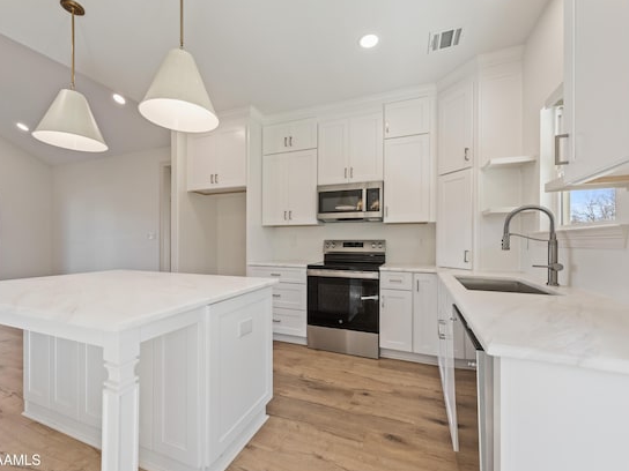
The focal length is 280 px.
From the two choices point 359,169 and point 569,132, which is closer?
point 569,132

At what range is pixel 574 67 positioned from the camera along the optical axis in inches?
37.0

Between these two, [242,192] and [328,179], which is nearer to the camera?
[328,179]

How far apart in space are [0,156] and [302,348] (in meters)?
6.50

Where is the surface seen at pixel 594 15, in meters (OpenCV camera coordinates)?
(0.79, -0.62, 0.82)

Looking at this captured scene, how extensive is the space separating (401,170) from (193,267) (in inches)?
117

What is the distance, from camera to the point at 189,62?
1.49 metres

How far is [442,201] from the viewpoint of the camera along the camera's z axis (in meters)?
2.81

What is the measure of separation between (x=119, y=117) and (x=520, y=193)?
5143mm

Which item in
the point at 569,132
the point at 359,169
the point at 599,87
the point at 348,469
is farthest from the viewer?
the point at 359,169

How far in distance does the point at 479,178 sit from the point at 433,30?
123cm

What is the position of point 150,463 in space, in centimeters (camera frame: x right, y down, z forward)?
(-83, 115, 140)

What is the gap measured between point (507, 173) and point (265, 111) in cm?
270

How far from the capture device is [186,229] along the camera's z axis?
376cm

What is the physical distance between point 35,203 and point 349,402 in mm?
7087

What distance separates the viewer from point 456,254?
2.64 metres

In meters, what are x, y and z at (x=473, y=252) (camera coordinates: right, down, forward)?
(1.37, 0.14, 2.48)

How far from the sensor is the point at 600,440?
63cm

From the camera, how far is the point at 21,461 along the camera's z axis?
1451mm

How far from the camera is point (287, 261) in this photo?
3626 millimetres

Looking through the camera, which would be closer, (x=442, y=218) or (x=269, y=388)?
(x=269, y=388)

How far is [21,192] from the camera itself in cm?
532

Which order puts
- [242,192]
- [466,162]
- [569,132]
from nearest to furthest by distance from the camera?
1. [569,132]
2. [466,162]
3. [242,192]
